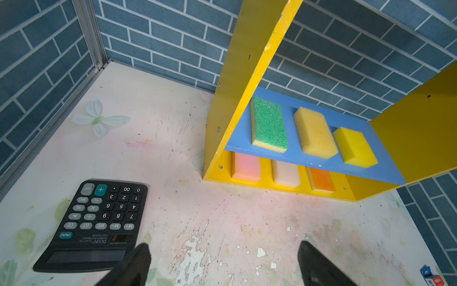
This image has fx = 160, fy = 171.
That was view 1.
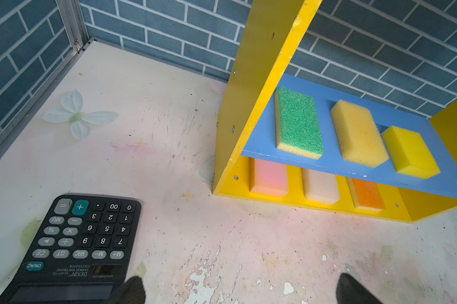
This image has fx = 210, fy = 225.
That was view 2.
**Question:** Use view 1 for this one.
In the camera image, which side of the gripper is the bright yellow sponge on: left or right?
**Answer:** Right

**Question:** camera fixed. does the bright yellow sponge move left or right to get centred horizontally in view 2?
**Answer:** Left

